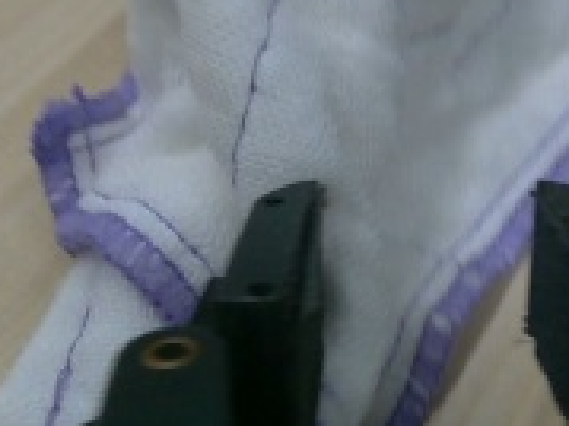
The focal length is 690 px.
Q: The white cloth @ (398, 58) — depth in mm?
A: approx. 140 mm
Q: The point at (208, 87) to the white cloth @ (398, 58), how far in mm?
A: approx. 43 mm
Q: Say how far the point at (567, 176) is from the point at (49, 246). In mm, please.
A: approx. 112 mm
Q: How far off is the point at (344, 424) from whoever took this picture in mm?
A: approx. 108 mm
